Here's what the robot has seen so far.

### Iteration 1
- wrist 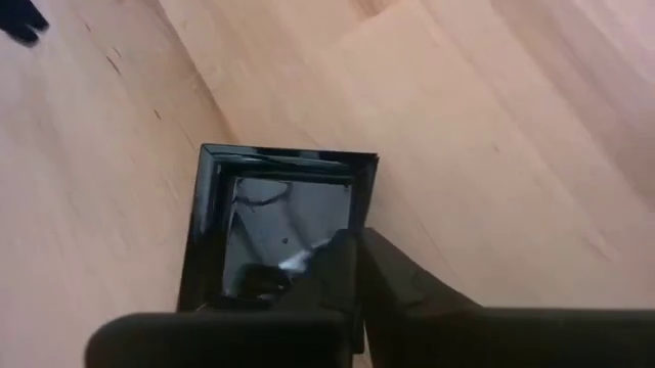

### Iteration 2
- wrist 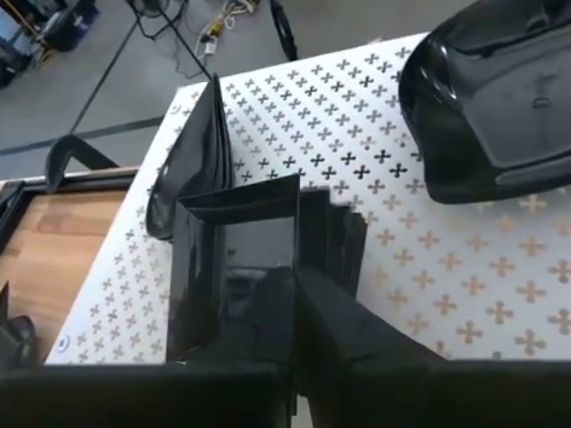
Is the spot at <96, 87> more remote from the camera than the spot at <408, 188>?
Yes
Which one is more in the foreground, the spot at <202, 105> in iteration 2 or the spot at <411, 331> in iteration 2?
The spot at <411, 331> in iteration 2
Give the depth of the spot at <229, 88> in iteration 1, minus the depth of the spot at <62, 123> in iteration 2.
-2.856 metres
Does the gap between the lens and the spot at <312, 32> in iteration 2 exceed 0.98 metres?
Yes
